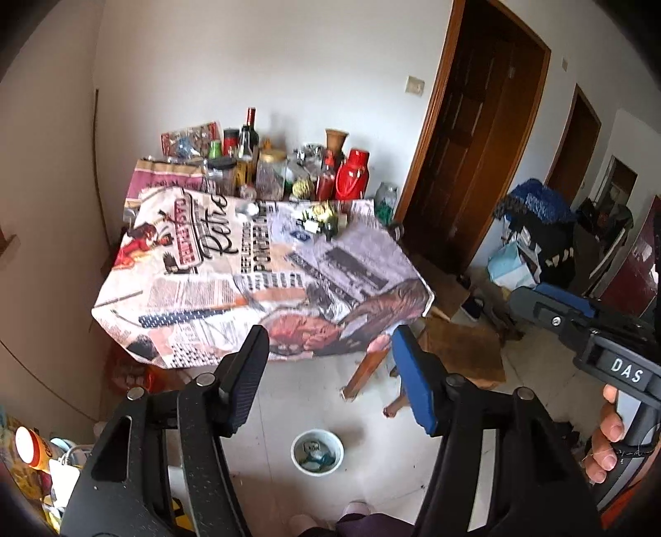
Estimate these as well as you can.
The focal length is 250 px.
From the viewpoint of this photo, the spot at pixel (x=493, y=181) is 143.0 centimeters away.
Of the spot at pixel (x=222, y=221) and the spot at pixel (x=260, y=137), the camera is farther from the spot at pixel (x=260, y=137).
The depth of the spot at pixel (x=329, y=369) exceeds that of the spot at pixel (x=338, y=480) by 40.3 centimeters.
The depth of the spot at pixel (x=288, y=65) is 72.8 centimeters.
In this image, the depth of the spot at pixel (x=407, y=138) is roughly 105.3 centimeters.
In the real scene, the spot at pixel (x=288, y=65) and the spot at pixel (x=338, y=480) are separated by 160.5 centimeters, point to point.
The estimated distance from the spot at pixel (x=407, y=138) to the spot at pixel (x=222, y=221) is 91.5 centimeters.
In the real scene, the spot at pixel (x=493, y=181) and the spot at pixel (x=260, y=137) are separated by 151.6 centimeters, point to point.
